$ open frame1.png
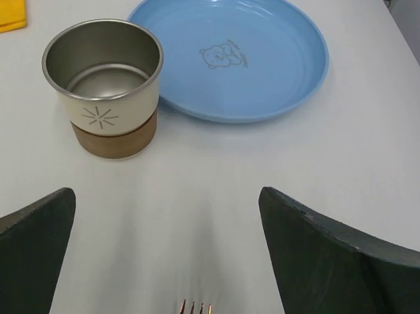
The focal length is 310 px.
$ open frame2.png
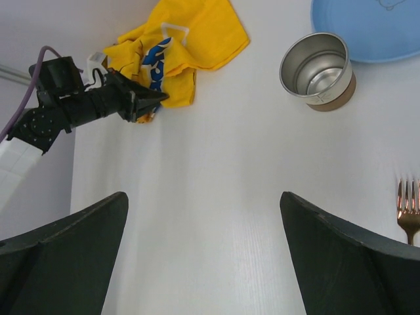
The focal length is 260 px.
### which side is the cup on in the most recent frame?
right

